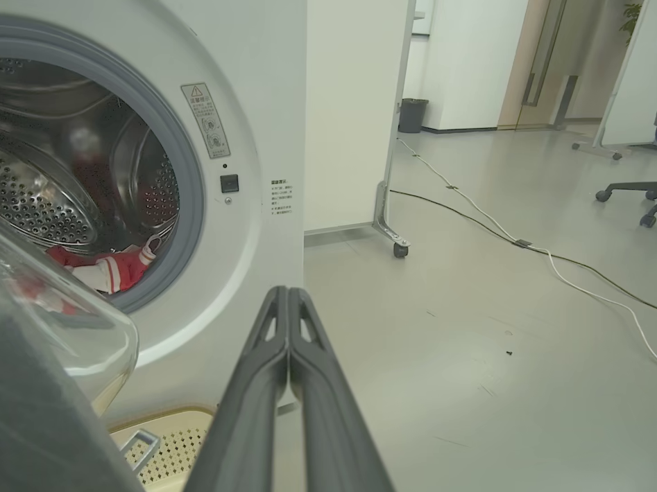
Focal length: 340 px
Of the point at (284,75) and the point at (592,99), the one sitting further away is the point at (592,99).
Checking the point at (379,127) against the point at (562,25), the farther from the camera turns out to be the point at (562,25).
Along the camera's viewing axis, the point at (601,42) is 3.83 m out.
The camera depth at the point at (470,233) is 1.52 m.
The depth of the point at (583,243) is 1.50 m.
